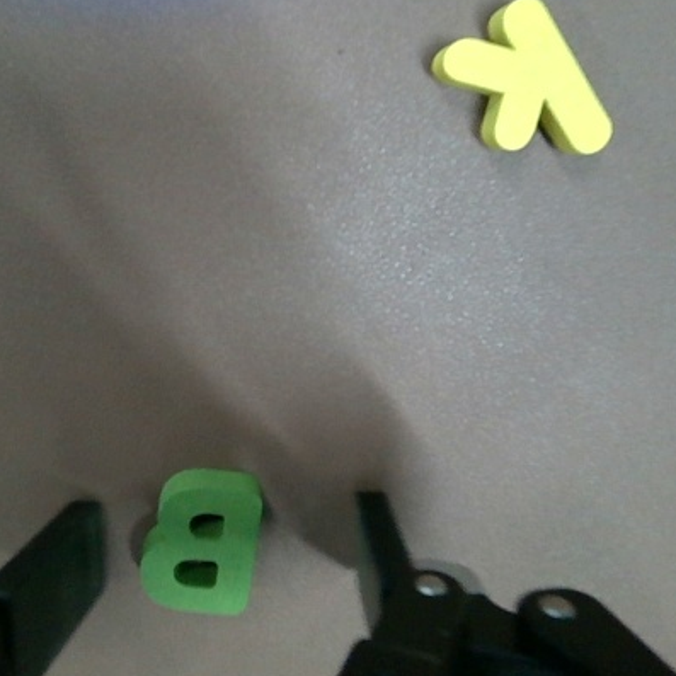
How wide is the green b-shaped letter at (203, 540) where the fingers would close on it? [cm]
2.3 centimetres
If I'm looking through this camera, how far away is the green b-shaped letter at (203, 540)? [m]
0.141 metres
